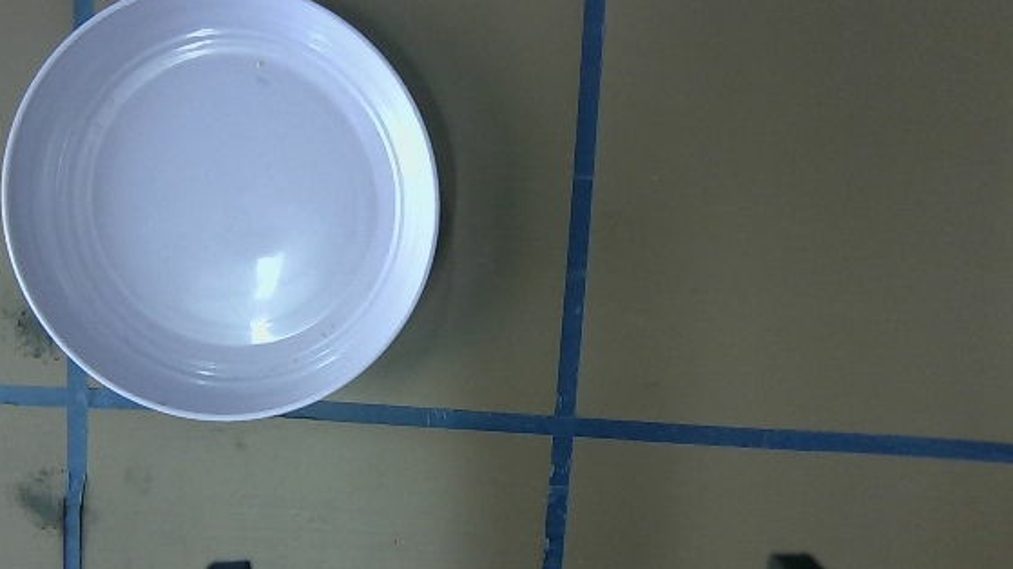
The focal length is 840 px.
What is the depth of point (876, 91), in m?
0.40
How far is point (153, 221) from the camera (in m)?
0.41
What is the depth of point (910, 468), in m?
0.41
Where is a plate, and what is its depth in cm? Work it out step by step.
Pixel: (221, 200)
Edge pixels: (0, 200), (439, 200)
Size in pixels = 439 - 0 = 439 px
Actual size: about 20.2 cm
Distance from the camera = focal length * actual size / size in pixels = 840 * 20.2 / 439 = 38.7 cm
